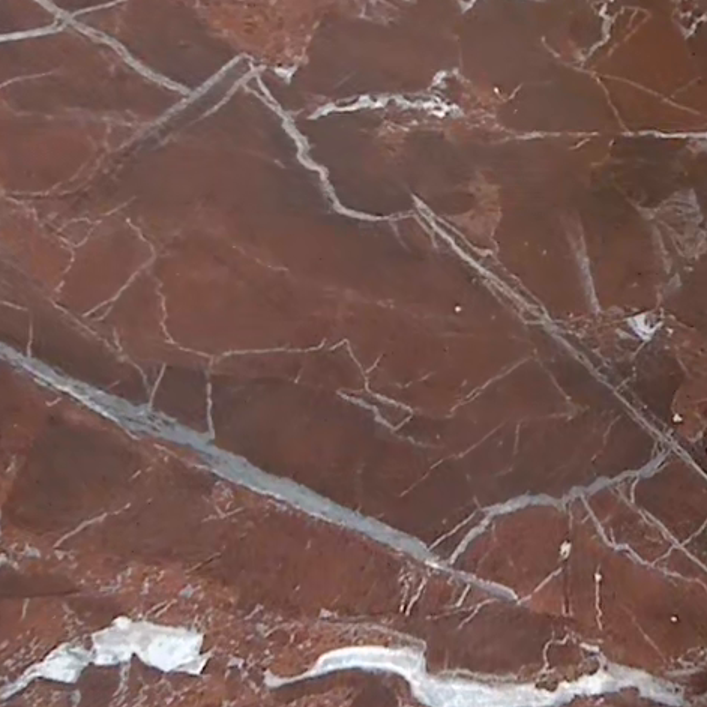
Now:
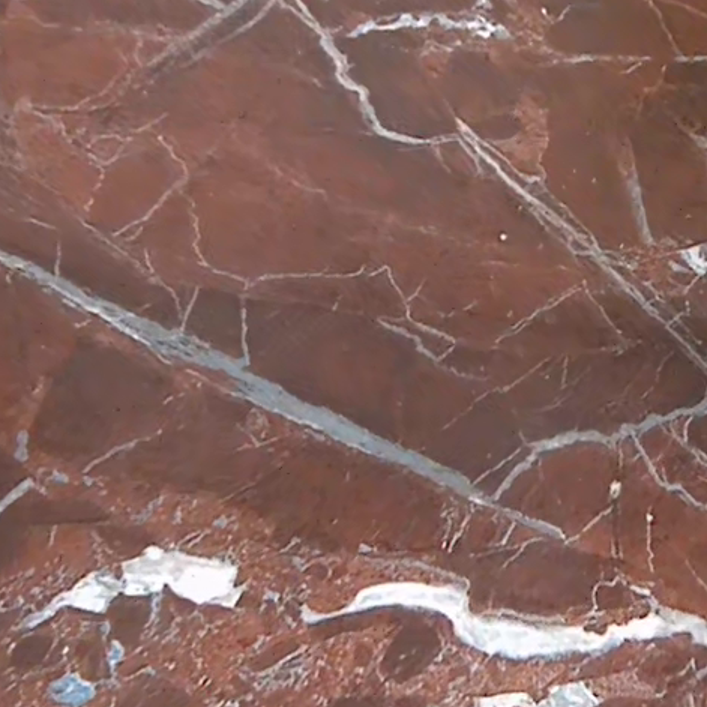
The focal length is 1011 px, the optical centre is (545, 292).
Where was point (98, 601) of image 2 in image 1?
[69, 671]
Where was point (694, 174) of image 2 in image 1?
[639, 245]
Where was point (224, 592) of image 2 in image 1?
[190, 659]
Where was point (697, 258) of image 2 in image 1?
[642, 326]
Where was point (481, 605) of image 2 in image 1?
[437, 666]
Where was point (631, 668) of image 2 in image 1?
out of view
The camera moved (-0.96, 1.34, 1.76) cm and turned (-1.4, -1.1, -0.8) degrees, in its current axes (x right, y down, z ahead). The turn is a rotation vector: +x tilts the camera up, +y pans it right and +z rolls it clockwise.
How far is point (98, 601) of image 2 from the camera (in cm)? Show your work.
Same point in image 1: (69, 671)
Lens distortion: small, but non-square pixels can throw off triangulation
Depth by eye ≈ 27.5 cm
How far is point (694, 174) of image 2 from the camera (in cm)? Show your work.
Same point in image 1: (639, 245)
Lens distortion: small, but non-square pixels can throw off triangulation
Depth by eye ≈ 34.9 cm
